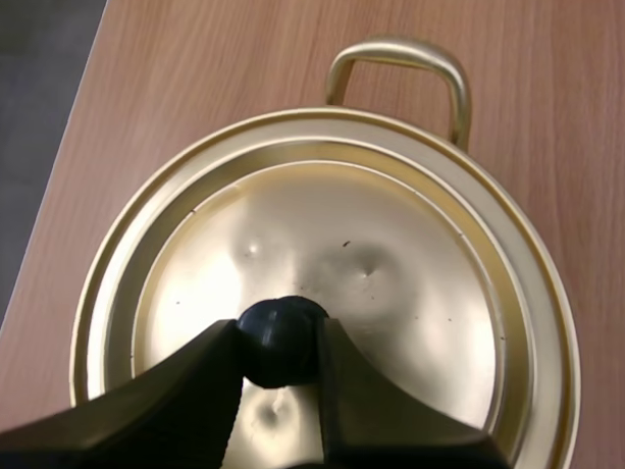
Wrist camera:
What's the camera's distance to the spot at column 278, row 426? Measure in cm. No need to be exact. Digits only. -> 13
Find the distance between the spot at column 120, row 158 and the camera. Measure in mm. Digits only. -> 261
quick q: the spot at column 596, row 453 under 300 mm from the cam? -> Yes
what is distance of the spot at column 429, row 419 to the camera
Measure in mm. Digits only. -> 62
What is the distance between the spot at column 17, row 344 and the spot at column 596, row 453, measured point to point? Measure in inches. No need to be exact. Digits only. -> 13
